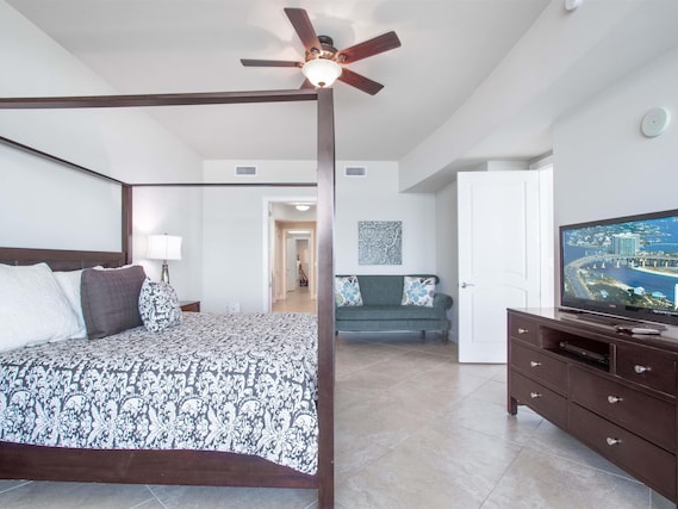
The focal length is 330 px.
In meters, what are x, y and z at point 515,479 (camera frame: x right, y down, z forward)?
(0.89, 1.15, 1.72)

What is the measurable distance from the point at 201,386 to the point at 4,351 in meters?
1.00

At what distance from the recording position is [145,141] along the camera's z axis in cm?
345

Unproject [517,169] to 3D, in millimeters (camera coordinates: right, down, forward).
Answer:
(2052, -972, 3901)

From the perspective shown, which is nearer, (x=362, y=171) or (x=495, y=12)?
(x=495, y=12)

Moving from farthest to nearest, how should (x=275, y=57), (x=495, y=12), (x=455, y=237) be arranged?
(x=455, y=237) > (x=275, y=57) > (x=495, y=12)

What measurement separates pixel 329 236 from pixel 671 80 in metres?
2.05

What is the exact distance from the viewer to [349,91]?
308 centimetres

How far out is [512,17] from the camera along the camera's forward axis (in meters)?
2.20

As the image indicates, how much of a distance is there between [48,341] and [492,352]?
3794mm

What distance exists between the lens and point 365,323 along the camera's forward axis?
441cm

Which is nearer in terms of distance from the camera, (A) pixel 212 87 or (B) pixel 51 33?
(B) pixel 51 33

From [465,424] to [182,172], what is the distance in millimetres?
4252

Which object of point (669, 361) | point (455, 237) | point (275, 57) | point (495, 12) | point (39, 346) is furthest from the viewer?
point (455, 237)

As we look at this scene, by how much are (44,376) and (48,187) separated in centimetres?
148

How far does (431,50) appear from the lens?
2513 millimetres

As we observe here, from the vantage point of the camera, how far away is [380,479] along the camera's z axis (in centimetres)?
170

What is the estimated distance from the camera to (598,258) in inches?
82.4

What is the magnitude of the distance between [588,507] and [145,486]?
6.81 feet

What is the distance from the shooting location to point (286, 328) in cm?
223

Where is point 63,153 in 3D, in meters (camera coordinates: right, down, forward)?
(-2.02, -0.74, 2.40)

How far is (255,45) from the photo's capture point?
7.98ft

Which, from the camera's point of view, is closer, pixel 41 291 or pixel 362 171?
pixel 41 291
